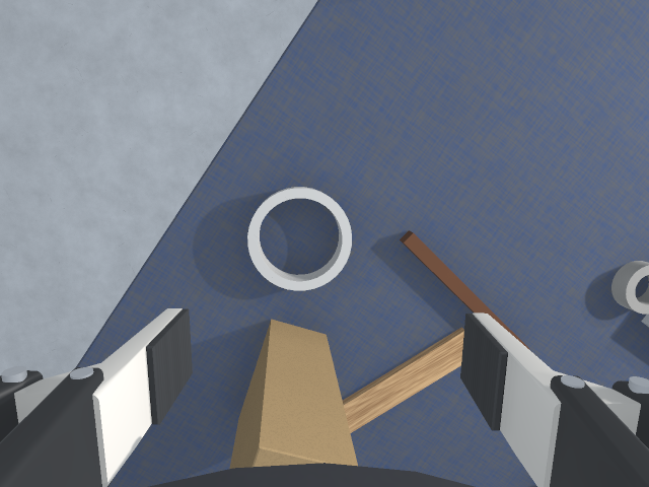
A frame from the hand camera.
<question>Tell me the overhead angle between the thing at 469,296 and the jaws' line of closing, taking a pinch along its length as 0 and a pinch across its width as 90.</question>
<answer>43°</answer>
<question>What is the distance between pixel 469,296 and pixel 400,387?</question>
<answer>11.6 cm</answer>
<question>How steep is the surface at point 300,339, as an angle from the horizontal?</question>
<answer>90°</answer>
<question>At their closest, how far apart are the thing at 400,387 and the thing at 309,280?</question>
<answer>12.3 cm</answer>
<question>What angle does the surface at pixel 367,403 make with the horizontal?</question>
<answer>0°</answer>
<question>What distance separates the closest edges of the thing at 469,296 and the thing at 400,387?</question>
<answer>1.9 cm</answer>
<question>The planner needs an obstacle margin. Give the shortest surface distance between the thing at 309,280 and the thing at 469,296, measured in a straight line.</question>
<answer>5.1 cm</answer>
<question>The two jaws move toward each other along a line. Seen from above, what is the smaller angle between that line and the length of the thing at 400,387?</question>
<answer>32°</answer>
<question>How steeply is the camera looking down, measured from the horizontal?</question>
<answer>78°</answer>
